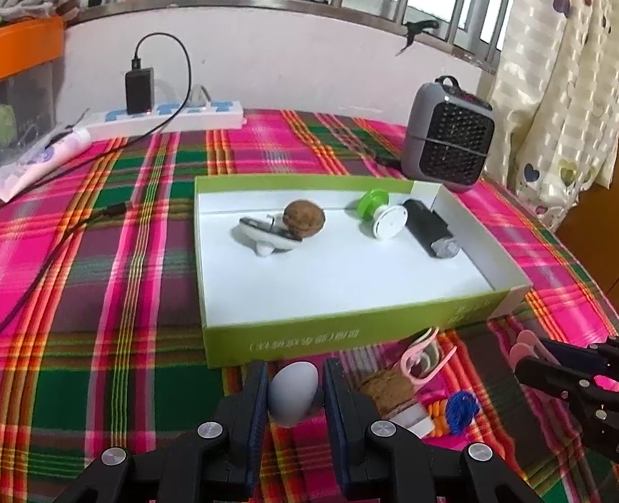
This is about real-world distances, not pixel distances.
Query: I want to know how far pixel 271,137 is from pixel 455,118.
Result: The distance separating pixel 271,137 and pixel 455,118 is roughly 0.241 m.
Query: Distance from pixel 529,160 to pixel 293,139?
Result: Measured point to point, pixel 293,139 and pixel 529,160 are 0.639 m apart.
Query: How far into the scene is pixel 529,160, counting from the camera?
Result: The distance from the camera to pixel 529,160 is 0.659 m.
